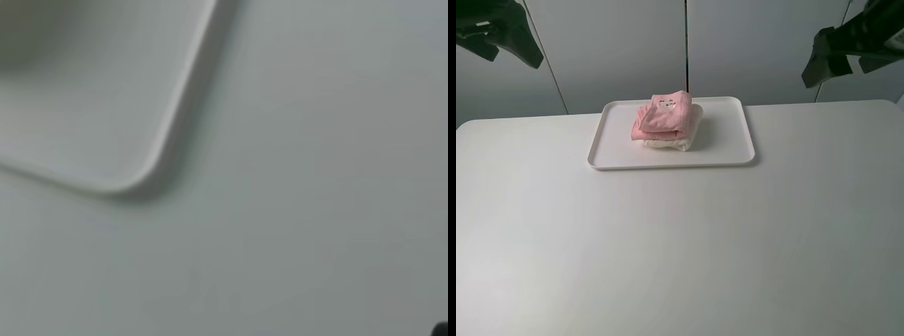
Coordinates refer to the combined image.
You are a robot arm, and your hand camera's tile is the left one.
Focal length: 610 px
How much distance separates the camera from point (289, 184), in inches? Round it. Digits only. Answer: 15
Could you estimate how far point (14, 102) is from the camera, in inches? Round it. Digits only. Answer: 15
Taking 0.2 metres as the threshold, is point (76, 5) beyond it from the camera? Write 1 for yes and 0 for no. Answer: 1
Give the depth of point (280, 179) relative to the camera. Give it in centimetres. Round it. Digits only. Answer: 38
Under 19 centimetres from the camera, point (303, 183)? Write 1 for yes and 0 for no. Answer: 0
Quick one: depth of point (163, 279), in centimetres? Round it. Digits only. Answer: 35
